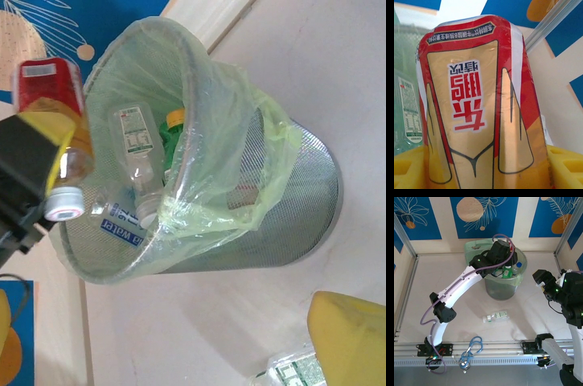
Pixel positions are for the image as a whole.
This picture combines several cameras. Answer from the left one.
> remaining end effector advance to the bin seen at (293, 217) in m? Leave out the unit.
0.224
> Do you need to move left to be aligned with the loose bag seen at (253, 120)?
No
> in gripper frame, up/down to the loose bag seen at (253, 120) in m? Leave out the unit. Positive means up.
0.005
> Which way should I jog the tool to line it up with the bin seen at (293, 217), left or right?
right
